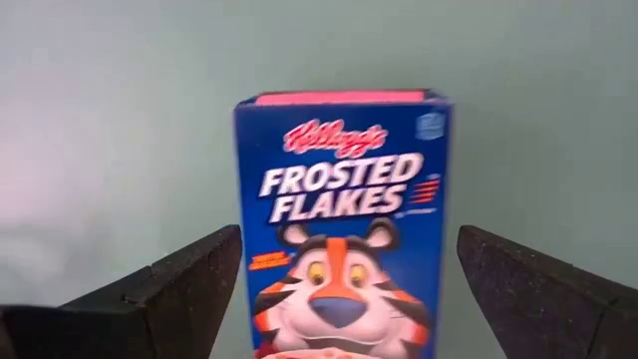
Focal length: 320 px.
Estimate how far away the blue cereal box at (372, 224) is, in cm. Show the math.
Real span ~ 6.5 cm
Edge pixels: (243, 224), (443, 224)
Apparent span = 443 - 243 = 200 px
Depth = focal length * real span / apparent span = 320 * 6.5 / 200 = 10.4 cm
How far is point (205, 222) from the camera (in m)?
0.17
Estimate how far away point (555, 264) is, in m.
0.07
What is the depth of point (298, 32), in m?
0.14
